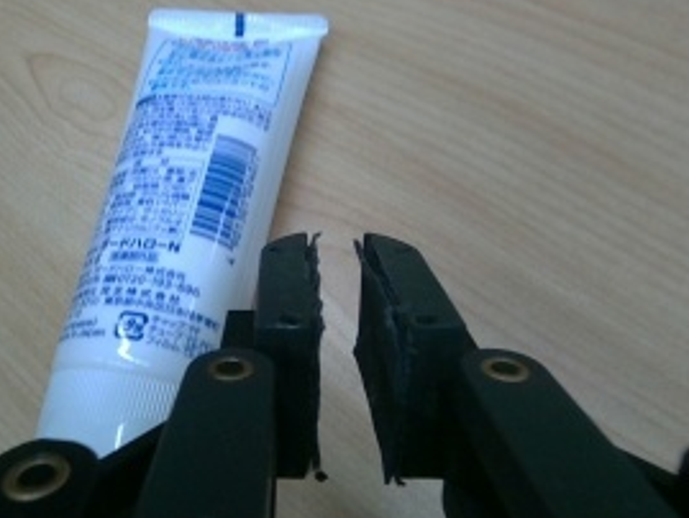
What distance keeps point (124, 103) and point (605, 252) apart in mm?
155

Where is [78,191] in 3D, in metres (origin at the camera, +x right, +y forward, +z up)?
(-0.083, 0.166, 0.021)

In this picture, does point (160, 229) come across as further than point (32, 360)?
No

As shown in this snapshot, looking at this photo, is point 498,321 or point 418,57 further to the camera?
point 418,57

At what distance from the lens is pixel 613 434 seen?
0.462 ft

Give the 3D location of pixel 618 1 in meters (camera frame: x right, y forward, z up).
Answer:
(0.093, 0.196, 0.088)

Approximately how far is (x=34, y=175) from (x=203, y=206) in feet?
0.254

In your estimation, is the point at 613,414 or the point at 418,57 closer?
the point at 613,414

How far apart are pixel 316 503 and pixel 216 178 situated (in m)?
0.081

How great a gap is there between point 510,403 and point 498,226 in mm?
103

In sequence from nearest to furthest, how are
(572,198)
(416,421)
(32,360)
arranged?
1. (416,421)
2. (32,360)
3. (572,198)

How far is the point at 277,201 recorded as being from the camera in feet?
0.542

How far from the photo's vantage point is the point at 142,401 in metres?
0.096

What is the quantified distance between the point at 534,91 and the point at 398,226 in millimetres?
65

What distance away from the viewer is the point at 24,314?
15.0 cm

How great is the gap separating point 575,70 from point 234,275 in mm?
131

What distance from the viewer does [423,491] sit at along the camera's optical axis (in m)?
0.135

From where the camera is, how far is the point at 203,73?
0.159 metres

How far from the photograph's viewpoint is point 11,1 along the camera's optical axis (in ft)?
0.650

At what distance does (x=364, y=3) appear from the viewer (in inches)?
7.72

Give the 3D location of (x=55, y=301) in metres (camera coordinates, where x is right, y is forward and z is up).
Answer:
(-0.083, 0.151, -0.012)

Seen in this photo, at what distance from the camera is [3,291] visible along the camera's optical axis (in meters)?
0.152

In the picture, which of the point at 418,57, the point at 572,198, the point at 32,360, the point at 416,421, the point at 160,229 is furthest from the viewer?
the point at 418,57
